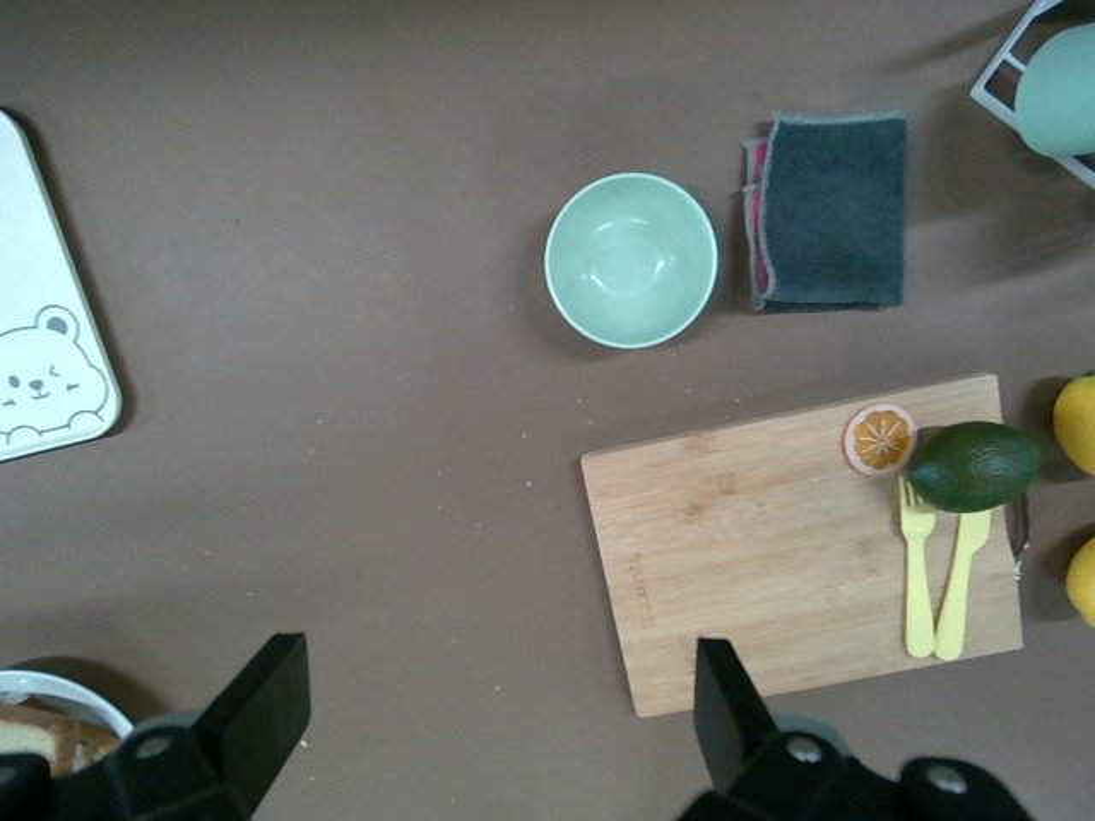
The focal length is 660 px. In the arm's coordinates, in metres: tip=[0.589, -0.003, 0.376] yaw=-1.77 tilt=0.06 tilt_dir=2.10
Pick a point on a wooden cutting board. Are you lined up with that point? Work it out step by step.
Wooden cutting board: at (743, 534)
Going straight down, the gripper lands at: (554, 414)
Error right in the image ~ 0.152 m
Error up in the image ~ -0.097 m
Image right, in the arm's axes = (cos(yaw), sin(yaw)) = (cos(-1.77), sin(-1.77)) = (-0.198, -0.980)
Image up, in the arm's axes = (-sin(yaw), cos(yaw)) = (0.980, -0.198)
Move = error right * image right + error up * image up = 0.152 * (-0.198, -0.980) + (-0.097) * (0.980, -0.198) = (-0.125, -0.130) m
Target = tip + move = (0.589, -0.003) + (-0.125, -0.130) = (0.464, -0.133) m
Distance to move = sqrt((-0.125)**2 + (-0.130)**2) = 0.180 m
Lined up (within 0.02 m)? 0.180 >= 0.02, so no
